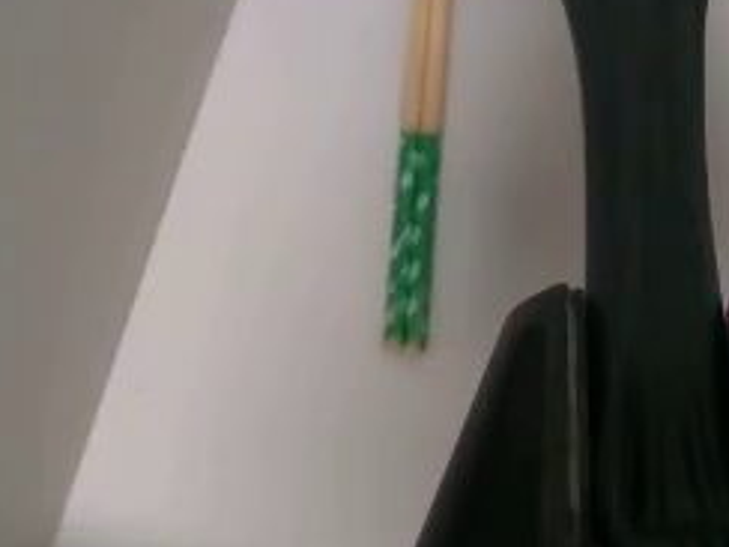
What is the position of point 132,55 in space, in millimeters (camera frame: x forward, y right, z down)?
(323, -67, -65)

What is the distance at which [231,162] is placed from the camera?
0.36 metres

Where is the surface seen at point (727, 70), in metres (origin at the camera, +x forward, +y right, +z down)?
(0.324, 0.124, -0.071)

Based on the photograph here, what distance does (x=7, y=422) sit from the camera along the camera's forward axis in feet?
1.02

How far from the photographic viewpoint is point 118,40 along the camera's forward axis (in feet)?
1.04

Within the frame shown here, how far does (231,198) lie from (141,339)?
0.06m

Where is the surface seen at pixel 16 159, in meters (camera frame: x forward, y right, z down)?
(0.289, -0.089, -0.029)

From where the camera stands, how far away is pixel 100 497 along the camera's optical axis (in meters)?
0.35

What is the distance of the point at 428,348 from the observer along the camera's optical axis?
0.34m

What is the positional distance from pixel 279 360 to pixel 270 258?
35mm

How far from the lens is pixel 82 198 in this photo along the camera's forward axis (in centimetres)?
31.7

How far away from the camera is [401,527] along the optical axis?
0.33m

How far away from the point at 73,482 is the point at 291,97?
150mm

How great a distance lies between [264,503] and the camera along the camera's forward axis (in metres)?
0.34

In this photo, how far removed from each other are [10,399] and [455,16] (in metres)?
0.19

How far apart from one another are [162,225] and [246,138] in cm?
4.1

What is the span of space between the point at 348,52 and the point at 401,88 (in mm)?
23

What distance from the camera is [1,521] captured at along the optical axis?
1.051 feet
